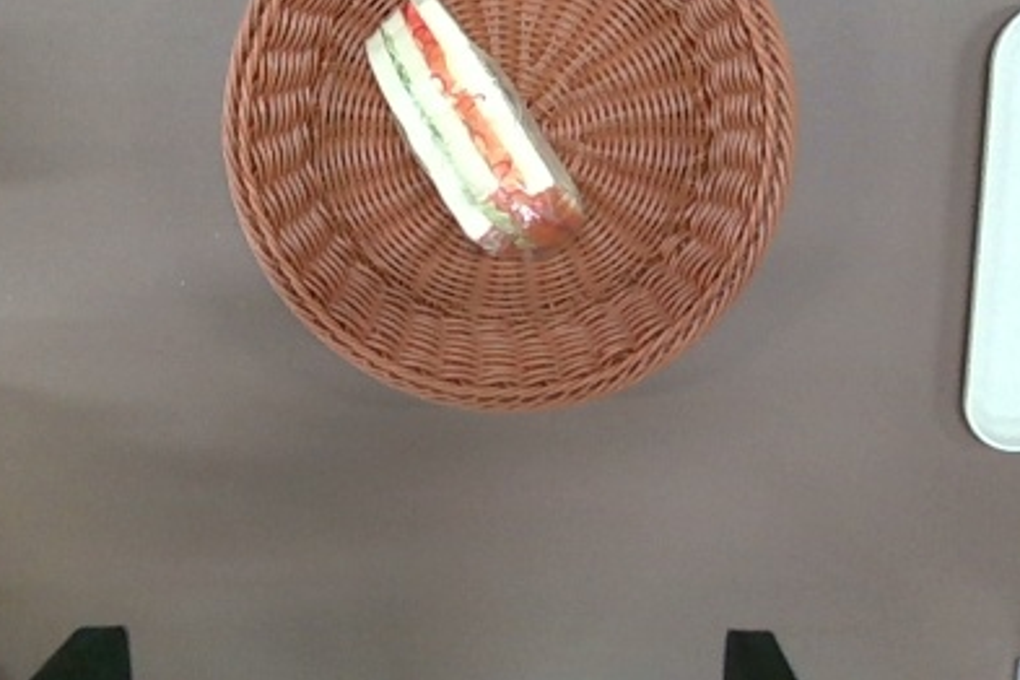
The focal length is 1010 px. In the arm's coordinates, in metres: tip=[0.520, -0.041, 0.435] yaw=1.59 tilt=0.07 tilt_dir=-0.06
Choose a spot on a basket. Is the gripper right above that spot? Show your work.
Basket: pixel (325, 232)
Going straight down, the gripper lands at: (488, 235)
Gap right in the picture: about -0.091 m
Gap up in the picture: about 0.006 m
Picture right, in the arm's axes = (cos(yaw), sin(yaw)) = (cos(1.59), sin(1.59)) = (-0.019, 1.000)
Picture up, in the arm's axes = (-sin(yaw), cos(yaw)) = (-1.000, -0.019)
Move = gap right * picture right + gap up * picture up = -0.091 * (-0.019, 1.000) + 0.006 * (-1.000, -0.019) = (-0.004, -0.091) m
Goal = tip + move = (0.520, -0.041) + (-0.004, -0.091) = (0.516, -0.132) m
Length of the move = sqrt((-0.004)^2 + (-0.091)^2) = 0.091 m
Lined up (within 0.02 m)? 0.091 >= 0.02, so no
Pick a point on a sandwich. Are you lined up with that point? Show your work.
Sandwich: pixel (473, 123)
Going straight down, the gripper lands at: (488, 235)
Gap right in the picture: about -0.004 m
Gap up in the picture: about 0.068 m
Picture right, in the arm's axes = (cos(yaw), sin(yaw)) = (cos(1.59), sin(1.59)) = (-0.019, 1.000)
Picture up, in the arm's axes = (-sin(yaw), cos(yaw)) = (-1.000, -0.019)
Move = gap right * picture right + gap up * picture up = -0.004 * (-0.019, 1.000) + 0.068 * (-1.000, -0.019) = (-0.068, -0.005) m
Goal = tip + move = (0.520, -0.041) + (-0.068, -0.005) = (0.452, -0.046) m
Length of the move = sqrt((-0.068)^2 + (-0.005)^2) = 0.068 m
Lined up (within 0.02 m)? 0.068 >= 0.02, so no
